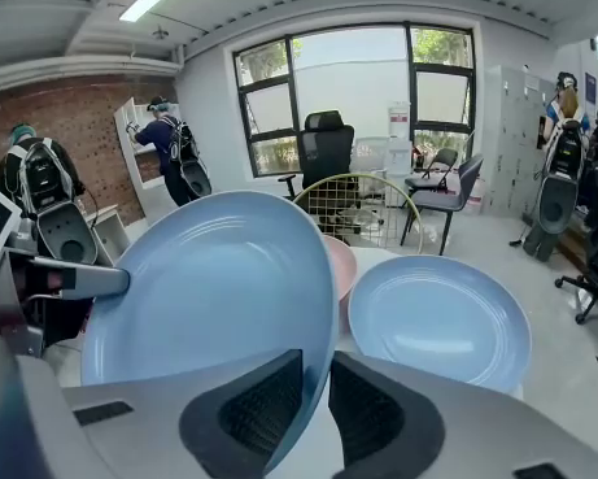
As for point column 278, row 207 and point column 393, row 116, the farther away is point column 393, row 116.
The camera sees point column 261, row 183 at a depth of 3.19 metres.
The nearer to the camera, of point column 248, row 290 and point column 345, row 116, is point column 248, row 290.
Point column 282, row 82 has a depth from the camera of 2.56 metres.
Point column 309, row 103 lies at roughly 2.61 metres from the camera.
